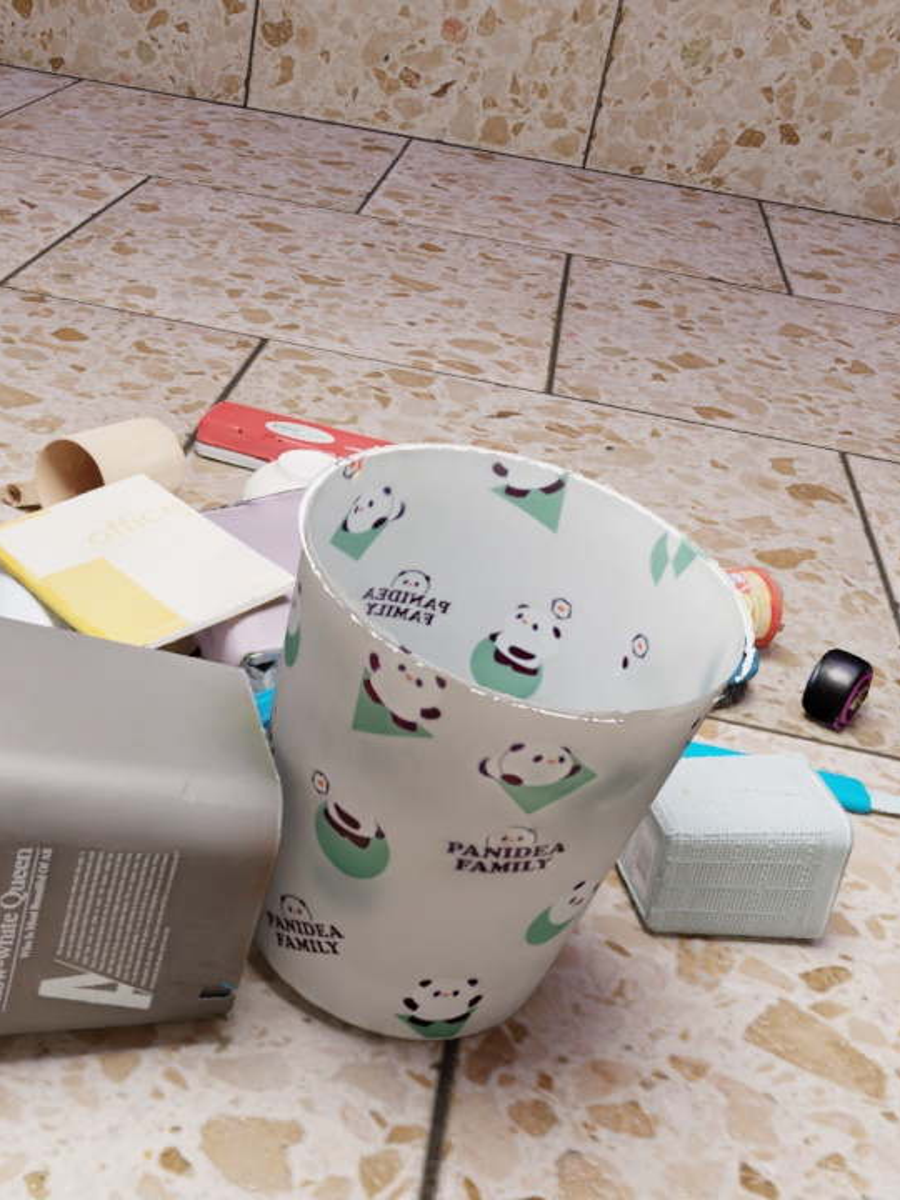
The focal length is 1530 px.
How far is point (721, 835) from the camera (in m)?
0.89
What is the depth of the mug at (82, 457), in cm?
131.1
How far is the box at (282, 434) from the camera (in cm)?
146.3
